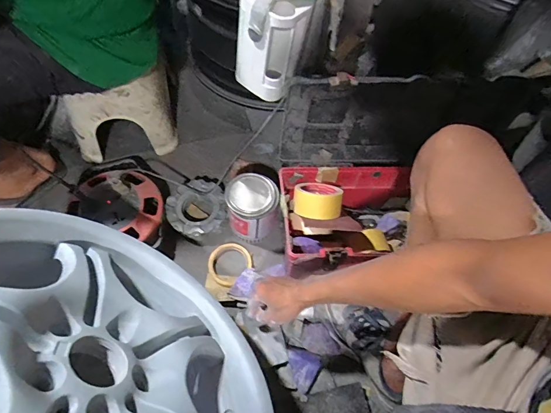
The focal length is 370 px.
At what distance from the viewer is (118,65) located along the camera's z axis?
25.21 inches

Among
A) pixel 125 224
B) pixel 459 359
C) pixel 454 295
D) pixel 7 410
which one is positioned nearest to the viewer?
pixel 7 410

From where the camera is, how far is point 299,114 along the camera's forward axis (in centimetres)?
66.1

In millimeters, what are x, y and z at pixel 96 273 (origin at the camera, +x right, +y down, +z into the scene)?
(-258, 96, 513)

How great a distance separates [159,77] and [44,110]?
33.9 cm

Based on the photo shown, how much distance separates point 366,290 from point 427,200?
160mm

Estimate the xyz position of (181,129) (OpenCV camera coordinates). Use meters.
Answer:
(-0.243, -0.199, 0.936)

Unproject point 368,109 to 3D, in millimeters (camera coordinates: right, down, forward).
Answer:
(162, -169, 650)

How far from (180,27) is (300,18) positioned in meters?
0.638

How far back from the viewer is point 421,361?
0.519m

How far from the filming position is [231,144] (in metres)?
0.936

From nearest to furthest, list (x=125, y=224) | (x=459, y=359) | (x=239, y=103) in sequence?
(x=459, y=359), (x=125, y=224), (x=239, y=103)

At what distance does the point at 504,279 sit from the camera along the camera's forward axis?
341 millimetres

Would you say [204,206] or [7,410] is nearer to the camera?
[7,410]

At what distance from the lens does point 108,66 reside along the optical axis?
2.076 ft

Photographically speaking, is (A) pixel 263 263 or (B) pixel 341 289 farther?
(A) pixel 263 263

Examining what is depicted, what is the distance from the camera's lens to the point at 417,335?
556 millimetres

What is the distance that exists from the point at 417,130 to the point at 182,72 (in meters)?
0.663

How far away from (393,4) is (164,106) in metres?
0.780

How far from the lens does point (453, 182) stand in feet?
1.647

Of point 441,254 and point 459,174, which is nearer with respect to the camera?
point 441,254

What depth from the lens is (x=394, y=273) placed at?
0.452 meters

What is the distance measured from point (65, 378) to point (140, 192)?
0.449 meters
